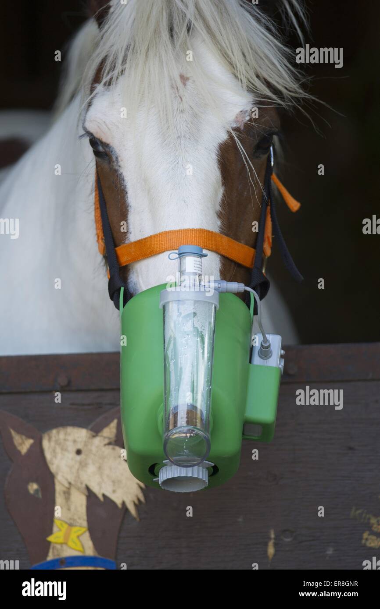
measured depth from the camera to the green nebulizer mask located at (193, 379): 1.0 metres
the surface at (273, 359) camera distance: 1.2 metres
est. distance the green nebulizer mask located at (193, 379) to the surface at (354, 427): 0.4 metres
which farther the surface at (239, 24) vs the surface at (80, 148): the surface at (80, 148)
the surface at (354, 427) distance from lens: 1.3 metres
